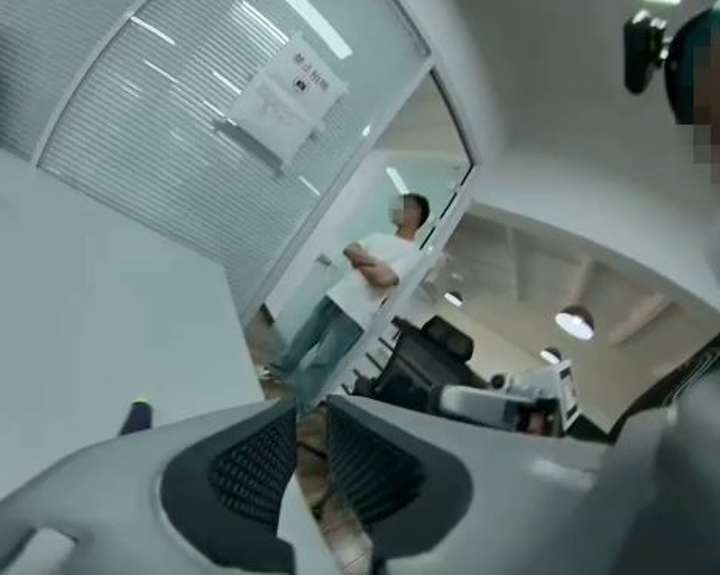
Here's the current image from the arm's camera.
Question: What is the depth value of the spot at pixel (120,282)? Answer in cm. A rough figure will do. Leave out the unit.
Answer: 32

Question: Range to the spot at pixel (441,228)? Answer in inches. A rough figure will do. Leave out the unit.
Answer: 70

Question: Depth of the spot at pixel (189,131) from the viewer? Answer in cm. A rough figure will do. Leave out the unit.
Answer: 60

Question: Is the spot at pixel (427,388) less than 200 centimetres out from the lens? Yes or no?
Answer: Yes

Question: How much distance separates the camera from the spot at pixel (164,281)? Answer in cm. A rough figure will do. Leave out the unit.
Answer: 45

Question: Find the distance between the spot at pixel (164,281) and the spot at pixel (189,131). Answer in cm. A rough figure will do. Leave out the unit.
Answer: 58

